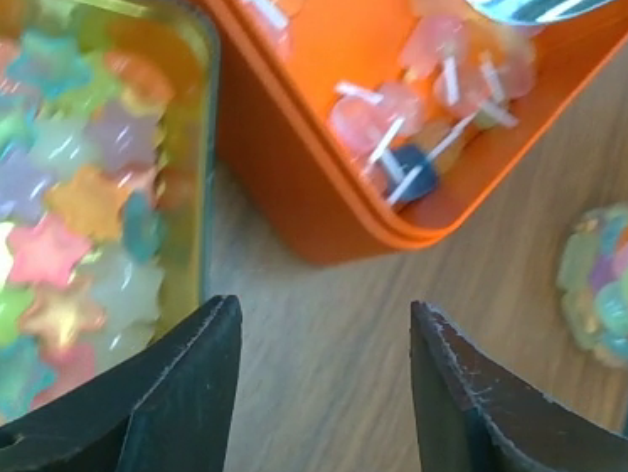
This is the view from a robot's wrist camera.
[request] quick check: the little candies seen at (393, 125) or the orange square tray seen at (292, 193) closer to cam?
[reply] orange square tray
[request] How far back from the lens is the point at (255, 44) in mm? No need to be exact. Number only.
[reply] 178
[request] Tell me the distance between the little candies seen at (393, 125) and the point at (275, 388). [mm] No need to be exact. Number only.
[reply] 107
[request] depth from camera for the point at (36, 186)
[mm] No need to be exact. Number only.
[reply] 184
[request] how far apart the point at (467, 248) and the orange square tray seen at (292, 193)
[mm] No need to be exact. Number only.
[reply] 103
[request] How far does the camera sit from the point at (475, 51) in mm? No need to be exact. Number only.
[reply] 281
